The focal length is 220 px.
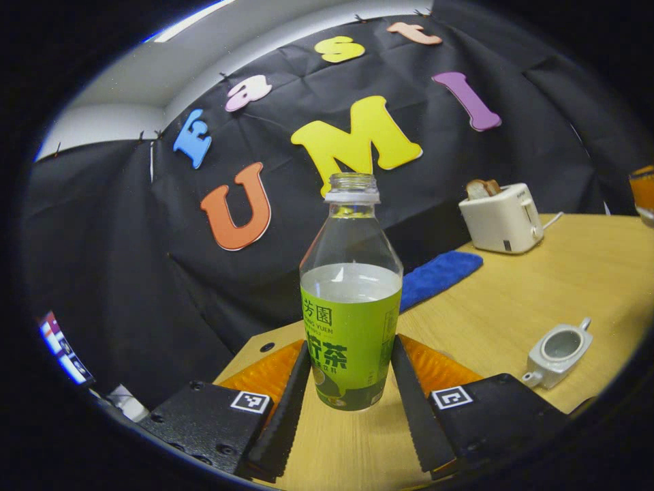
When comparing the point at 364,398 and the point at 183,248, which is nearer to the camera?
the point at 364,398

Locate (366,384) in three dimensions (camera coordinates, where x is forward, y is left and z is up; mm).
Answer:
(109, -22, -100)

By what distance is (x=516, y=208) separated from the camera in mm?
308

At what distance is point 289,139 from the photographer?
617mm

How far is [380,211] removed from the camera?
1.834 ft

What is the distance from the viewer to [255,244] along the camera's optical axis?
689mm

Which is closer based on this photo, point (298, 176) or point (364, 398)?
point (364, 398)

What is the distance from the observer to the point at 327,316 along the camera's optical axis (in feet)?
0.340

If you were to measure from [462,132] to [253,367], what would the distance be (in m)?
0.758

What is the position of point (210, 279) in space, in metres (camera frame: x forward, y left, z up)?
(0.732, 0.442, -0.140)

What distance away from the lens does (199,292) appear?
29.01 inches

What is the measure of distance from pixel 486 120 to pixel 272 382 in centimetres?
83.7

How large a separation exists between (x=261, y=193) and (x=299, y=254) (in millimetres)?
259

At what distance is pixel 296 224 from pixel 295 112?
1.439 ft

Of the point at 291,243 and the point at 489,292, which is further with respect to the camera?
the point at 291,243

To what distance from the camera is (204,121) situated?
2.449 ft

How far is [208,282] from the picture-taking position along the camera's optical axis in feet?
2.427
